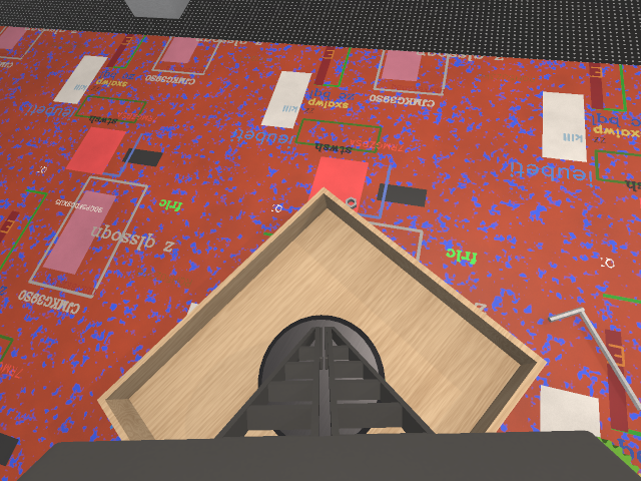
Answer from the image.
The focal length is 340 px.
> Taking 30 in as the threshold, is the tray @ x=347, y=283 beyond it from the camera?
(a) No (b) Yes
a
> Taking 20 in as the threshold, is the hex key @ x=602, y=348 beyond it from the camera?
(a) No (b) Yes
a
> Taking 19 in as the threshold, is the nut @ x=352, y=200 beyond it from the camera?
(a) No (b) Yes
a
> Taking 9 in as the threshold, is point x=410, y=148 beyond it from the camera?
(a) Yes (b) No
a
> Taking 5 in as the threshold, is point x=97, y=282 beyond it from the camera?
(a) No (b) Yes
b
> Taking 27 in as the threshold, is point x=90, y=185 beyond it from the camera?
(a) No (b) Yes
a
